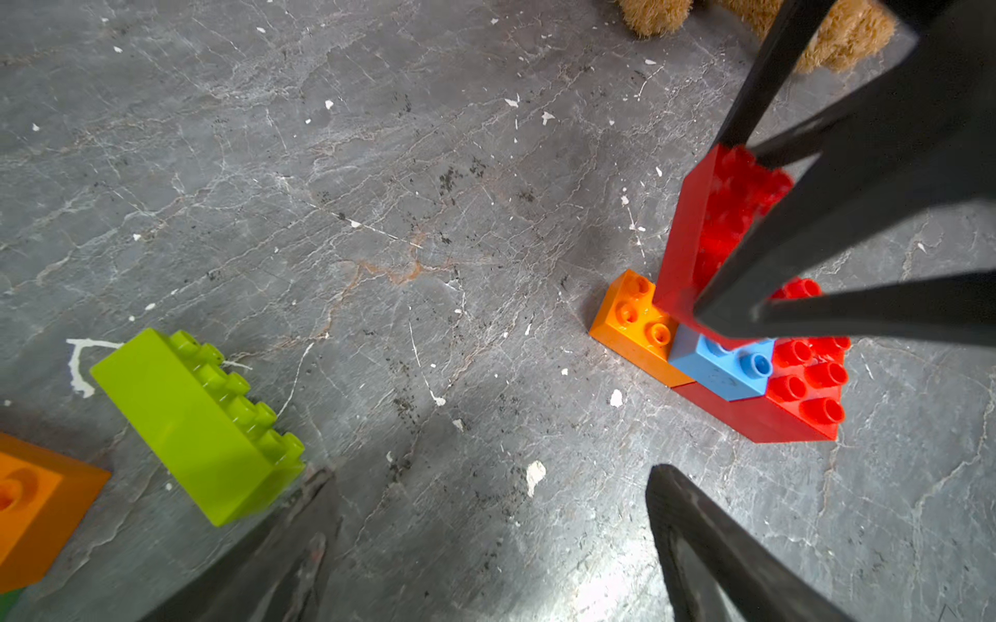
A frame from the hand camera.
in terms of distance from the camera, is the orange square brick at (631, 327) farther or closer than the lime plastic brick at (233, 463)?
Farther
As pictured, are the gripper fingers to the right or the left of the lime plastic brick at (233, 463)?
Right
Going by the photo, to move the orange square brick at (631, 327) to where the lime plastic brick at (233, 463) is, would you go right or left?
Left
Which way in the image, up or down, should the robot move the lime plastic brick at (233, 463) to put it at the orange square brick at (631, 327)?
Up
